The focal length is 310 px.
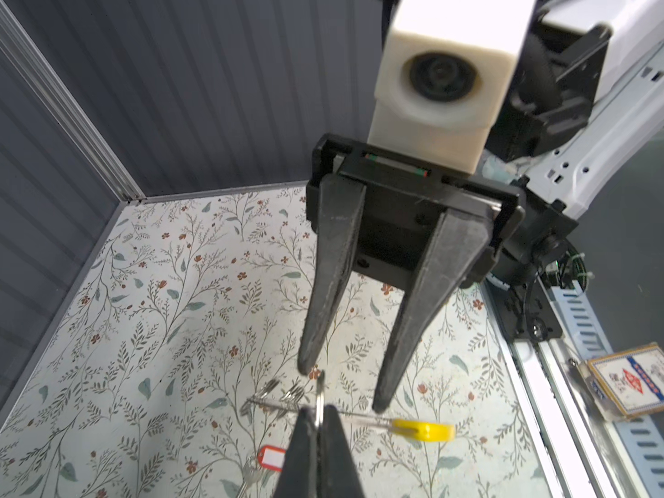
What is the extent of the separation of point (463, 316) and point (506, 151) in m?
0.288

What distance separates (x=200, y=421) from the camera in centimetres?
39.8

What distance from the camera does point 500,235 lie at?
5.93 inches

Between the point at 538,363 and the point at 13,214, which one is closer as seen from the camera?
the point at 538,363

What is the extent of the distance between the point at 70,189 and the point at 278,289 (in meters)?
0.486

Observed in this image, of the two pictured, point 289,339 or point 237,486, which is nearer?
point 237,486

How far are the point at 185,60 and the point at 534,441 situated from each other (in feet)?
2.394

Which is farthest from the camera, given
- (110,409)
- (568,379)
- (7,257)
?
(7,257)

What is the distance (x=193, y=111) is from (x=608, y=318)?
75.2 centimetres

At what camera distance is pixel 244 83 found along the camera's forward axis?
1.848 feet

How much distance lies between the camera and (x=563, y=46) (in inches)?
8.42

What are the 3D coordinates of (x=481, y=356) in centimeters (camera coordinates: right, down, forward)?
(19.5, 13.2, 41.4)

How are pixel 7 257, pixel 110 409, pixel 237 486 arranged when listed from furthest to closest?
pixel 7 257 > pixel 110 409 > pixel 237 486

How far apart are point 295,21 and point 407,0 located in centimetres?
51.6

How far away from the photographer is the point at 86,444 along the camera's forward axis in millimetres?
394

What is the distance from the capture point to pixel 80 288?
556mm

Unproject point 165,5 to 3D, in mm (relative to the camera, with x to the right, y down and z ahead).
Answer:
(-266, -363, 473)

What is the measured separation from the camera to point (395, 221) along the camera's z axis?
151 millimetres

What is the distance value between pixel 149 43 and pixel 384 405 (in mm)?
647

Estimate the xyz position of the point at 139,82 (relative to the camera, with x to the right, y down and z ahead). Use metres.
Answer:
(-0.364, -0.293, 0.558)

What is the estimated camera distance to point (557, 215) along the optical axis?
0.345 m

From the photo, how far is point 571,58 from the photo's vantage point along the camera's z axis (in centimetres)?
19.8

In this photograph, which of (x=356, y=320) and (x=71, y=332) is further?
(x=71, y=332)
